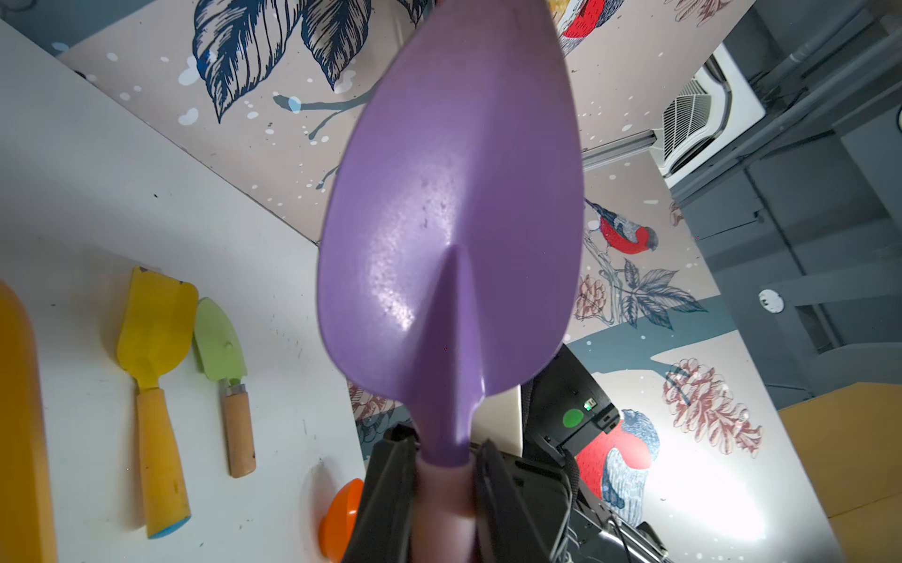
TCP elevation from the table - 26 cm
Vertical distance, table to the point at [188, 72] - 6 cm
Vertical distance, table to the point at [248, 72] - 11 cm
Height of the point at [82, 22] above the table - 2 cm
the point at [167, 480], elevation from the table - 3 cm
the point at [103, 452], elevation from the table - 0 cm
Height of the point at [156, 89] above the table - 2 cm
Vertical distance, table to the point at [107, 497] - 0 cm
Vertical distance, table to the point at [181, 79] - 5 cm
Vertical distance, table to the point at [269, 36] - 16 cm
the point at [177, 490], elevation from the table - 3 cm
